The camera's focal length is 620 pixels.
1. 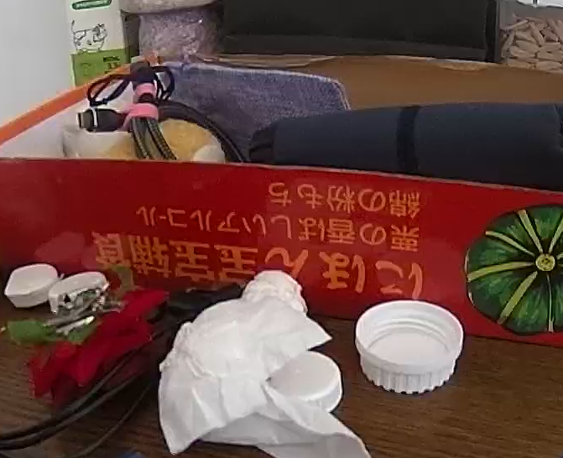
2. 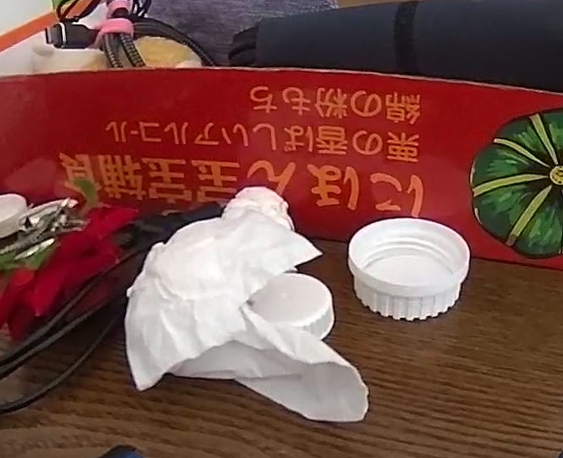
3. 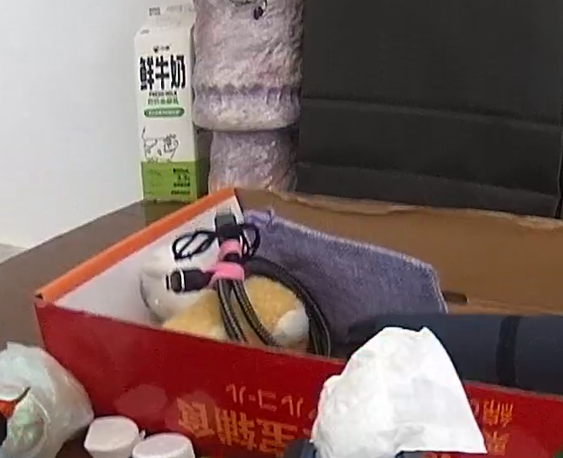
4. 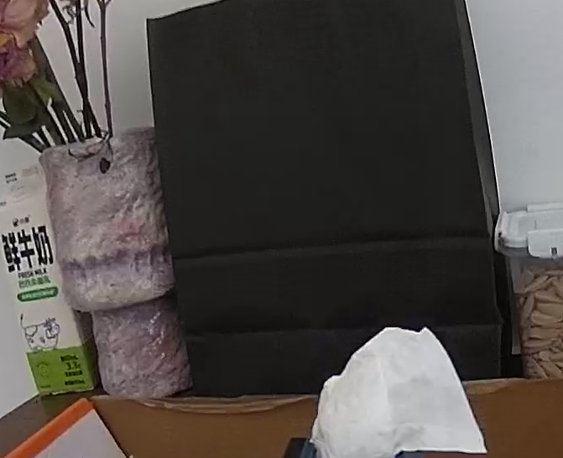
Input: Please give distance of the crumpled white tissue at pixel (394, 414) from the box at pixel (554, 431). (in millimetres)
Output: 204 mm.
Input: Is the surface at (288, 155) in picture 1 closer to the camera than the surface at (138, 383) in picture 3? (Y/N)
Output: Y.
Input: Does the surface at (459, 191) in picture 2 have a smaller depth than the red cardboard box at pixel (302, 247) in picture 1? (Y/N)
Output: Y.
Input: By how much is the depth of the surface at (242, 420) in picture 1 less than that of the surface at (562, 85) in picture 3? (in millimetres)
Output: 286 mm.
